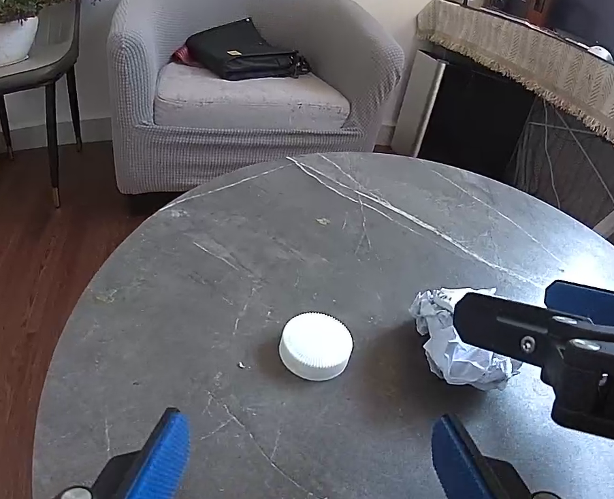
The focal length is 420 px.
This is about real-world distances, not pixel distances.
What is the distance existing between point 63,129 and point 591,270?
1.69 m

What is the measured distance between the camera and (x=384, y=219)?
28.3 centimetres

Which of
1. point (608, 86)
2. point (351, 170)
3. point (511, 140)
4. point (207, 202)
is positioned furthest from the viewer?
point (511, 140)

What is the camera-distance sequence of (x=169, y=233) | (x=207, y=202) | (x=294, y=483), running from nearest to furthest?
1. (x=294, y=483)
2. (x=169, y=233)
3. (x=207, y=202)

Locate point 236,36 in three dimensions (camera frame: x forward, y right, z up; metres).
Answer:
(1.180, -0.216, 0.674)

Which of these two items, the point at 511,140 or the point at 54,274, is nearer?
the point at 54,274

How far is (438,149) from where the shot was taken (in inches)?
60.85

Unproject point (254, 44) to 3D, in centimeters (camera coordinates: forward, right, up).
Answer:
(116.0, -15.5, 62.8)

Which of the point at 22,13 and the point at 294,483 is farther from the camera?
the point at 22,13

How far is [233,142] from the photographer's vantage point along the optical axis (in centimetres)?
97.6

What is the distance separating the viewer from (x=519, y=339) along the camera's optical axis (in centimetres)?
11.7

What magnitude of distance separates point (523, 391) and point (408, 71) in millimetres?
1623

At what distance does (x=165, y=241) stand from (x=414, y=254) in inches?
5.85

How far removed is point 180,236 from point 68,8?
131.6 centimetres

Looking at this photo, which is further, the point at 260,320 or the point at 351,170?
the point at 351,170

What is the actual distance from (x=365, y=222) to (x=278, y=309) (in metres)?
0.10

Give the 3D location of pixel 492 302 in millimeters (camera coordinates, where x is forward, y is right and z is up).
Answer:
(131, 63, -17)

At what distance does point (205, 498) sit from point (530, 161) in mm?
1778

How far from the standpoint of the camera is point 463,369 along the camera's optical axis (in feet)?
0.52

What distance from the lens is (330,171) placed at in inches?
12.79

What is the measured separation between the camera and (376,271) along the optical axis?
23.5 cm

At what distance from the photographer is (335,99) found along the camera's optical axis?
1028 mm

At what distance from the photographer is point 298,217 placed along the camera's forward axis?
26.5 centimetres
